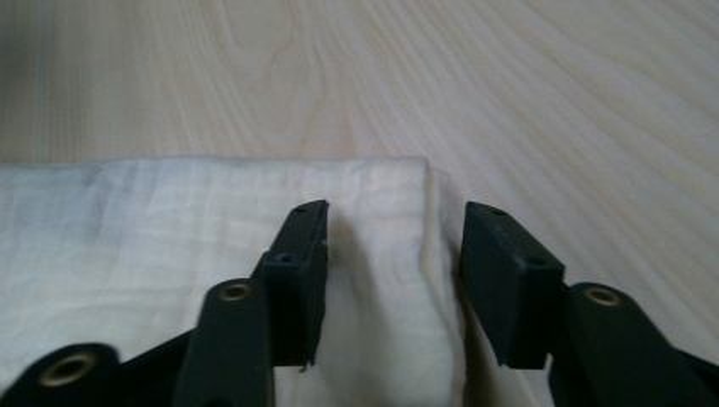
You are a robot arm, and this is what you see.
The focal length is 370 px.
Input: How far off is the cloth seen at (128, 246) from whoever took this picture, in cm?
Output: The estimated depth of the cloth seen at (128, 246) from the camera is 9.8 centimeters.
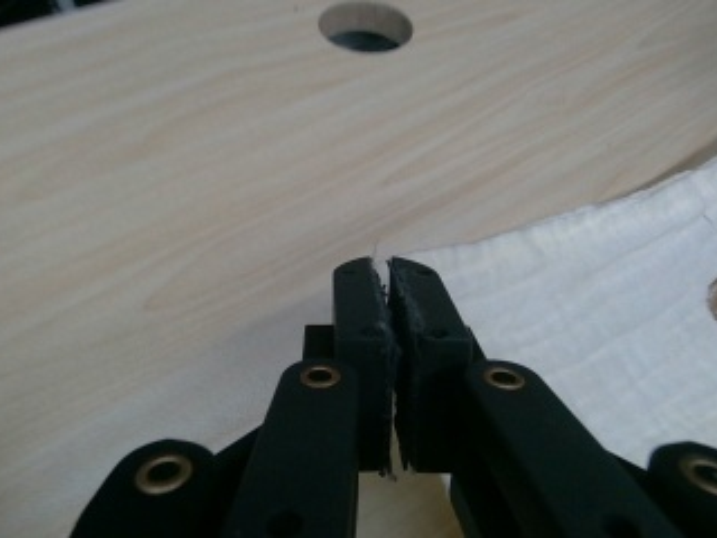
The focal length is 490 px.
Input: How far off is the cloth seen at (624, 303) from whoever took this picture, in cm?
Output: The estimated depth of the cloth seen at (624, 303) from the camera is 17.2 centimeters.
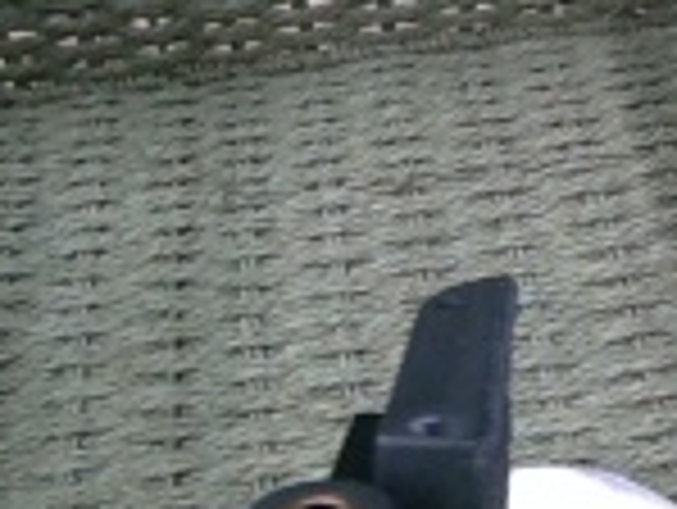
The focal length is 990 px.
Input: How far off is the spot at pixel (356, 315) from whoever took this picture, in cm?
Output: The estimated depth of the spot at pixel (356, 315) from the camera is 29.4 centimeters.
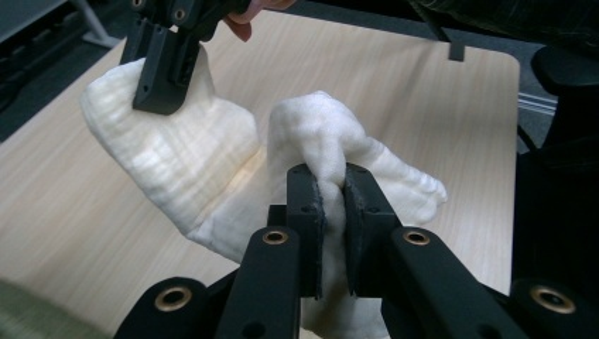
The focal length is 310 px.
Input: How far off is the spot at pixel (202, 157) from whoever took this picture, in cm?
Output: The estimated depth of the spot at pixel (202, 157) from the camera is 16.9 centimeters.
